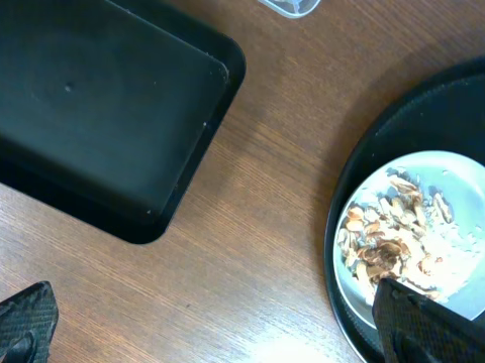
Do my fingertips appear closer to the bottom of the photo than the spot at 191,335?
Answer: No
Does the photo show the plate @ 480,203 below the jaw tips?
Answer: No
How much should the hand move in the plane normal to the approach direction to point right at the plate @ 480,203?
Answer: 26.4 cm right, then 9.0 cm down
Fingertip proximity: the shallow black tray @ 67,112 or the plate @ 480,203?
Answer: The shallow black tray
